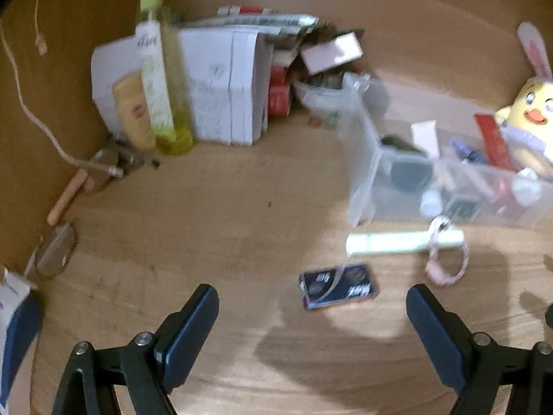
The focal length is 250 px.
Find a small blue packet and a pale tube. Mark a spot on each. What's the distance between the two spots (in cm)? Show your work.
Small blue packet: pixel (340, 291), depth ≈ 16.4 cm
Pale tube: pixel (386, 242), depth ≈ 18.7 cm
Difference in the image plane ≈ 4.9 cm
Depth difference = 18.7 − 16.4 = 2.3 cm
Total distance = √(difference in the image plane² + depth difference²) = √(4.9² + 2.3²) = 5.4 cm
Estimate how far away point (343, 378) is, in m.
0.131
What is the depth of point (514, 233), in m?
0.224
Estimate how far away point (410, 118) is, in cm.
29.3
